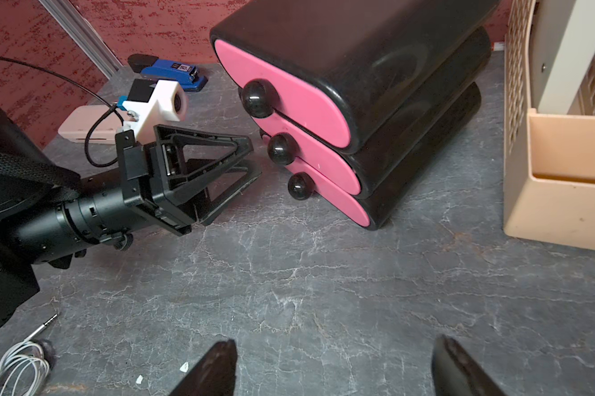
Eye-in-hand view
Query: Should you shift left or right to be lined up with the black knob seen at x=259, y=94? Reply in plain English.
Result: Confirmed: left.
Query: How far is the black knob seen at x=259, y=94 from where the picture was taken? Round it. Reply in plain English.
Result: Looks like 24 cm.
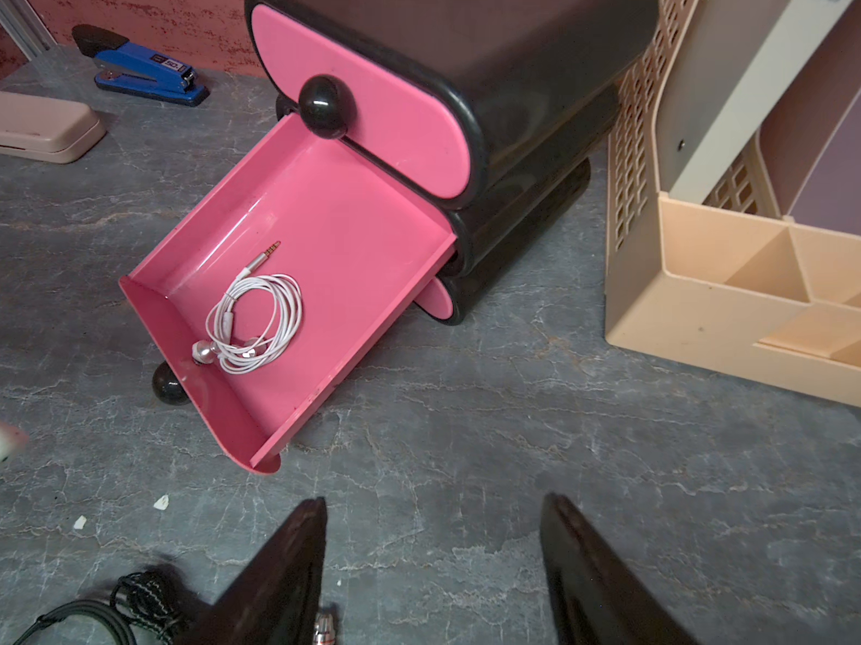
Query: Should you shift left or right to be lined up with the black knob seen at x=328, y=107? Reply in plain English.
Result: Confirmed: left.
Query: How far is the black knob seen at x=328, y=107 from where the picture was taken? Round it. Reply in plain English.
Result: Looks like 19 cm.
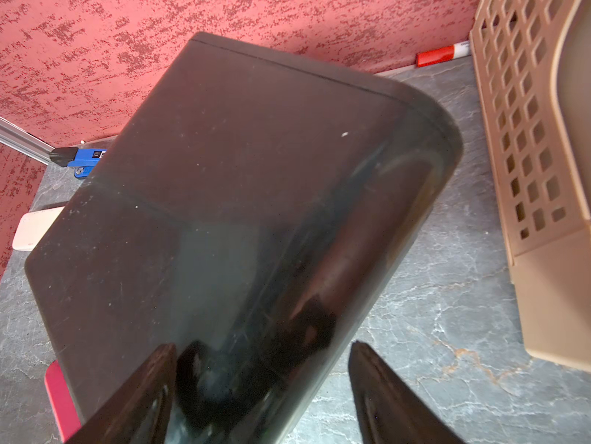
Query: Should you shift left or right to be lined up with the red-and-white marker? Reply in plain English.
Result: Confirmed: right.
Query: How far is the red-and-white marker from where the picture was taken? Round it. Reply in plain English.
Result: Looks like 29 cm.
